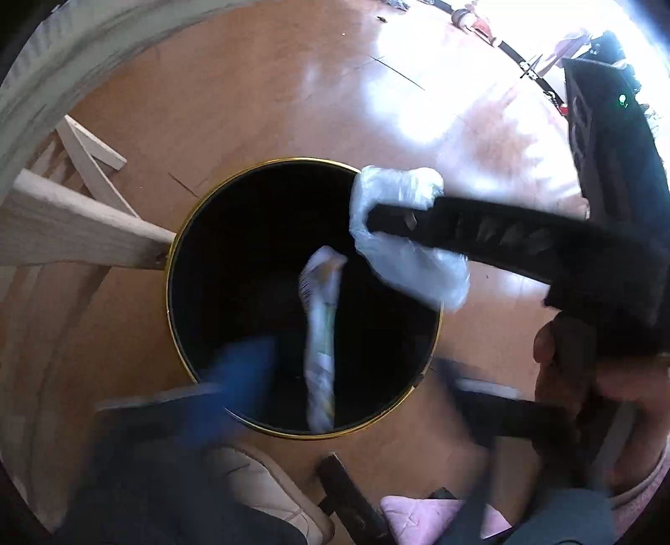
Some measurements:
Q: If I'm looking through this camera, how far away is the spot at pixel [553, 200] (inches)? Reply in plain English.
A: The depth is 29.9 inches.
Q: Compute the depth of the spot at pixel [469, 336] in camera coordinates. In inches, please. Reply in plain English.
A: It's roughly 18.8 inches from the lens.
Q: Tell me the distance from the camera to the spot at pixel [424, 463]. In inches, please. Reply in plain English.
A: 16.4 inches.
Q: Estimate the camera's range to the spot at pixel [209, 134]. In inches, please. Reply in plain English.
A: 18.0 inches or so.
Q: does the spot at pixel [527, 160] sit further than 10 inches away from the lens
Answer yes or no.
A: Yes
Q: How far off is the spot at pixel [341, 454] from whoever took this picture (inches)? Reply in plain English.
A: It's roughly 15.6 inches from the lens.
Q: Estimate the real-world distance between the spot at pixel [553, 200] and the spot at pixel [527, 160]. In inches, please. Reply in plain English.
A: The distance is about 7.9 inches.
